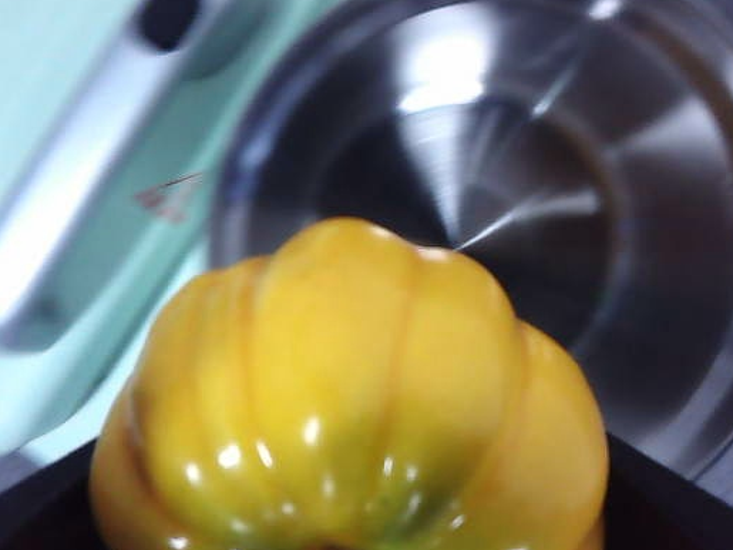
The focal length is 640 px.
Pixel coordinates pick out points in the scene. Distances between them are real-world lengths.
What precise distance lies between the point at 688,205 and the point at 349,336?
0.14 metres

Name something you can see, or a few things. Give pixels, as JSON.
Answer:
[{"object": "bare steel bowl", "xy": [552, 187]}]

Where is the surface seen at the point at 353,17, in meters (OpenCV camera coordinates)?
(-0.003, -0.063, 0.159)

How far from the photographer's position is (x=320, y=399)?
0.08m

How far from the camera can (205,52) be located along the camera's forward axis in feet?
0.60

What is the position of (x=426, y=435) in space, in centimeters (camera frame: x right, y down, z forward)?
(0.7, 1.9, 7.7)

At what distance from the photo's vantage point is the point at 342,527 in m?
0.08

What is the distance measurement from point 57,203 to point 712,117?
0.18 m

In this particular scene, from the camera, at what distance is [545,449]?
82 mm

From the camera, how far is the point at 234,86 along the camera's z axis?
21.2 cm

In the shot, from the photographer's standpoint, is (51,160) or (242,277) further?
(51,160)

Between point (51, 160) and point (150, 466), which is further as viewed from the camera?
point (51, 160)

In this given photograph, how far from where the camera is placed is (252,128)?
0.540 feet

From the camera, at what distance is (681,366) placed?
0.19 metres

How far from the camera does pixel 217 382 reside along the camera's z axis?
0.08 metres

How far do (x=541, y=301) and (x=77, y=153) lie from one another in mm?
151
